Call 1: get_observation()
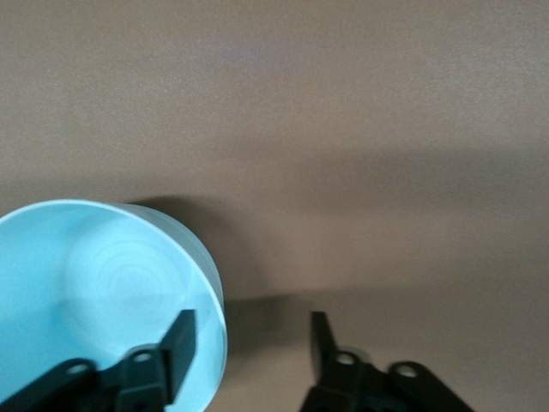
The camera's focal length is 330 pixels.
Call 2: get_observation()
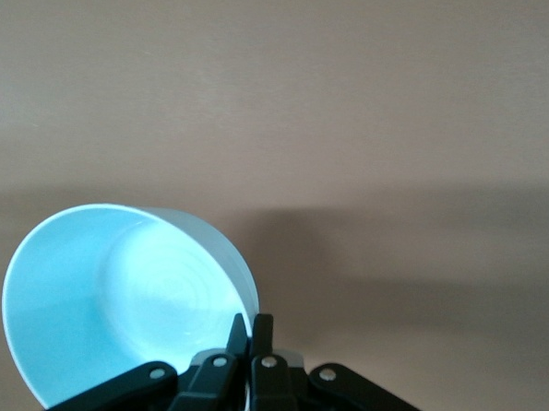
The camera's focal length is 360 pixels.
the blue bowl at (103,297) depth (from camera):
7.8 in
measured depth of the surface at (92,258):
7.4 in
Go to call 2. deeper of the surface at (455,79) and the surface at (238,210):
The surface at (238,210)
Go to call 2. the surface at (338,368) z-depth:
4.4 in
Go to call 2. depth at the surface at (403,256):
9.9 in
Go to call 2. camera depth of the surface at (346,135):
9.8 in
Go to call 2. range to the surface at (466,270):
9.6 in
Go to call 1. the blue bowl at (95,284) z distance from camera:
7.1 in
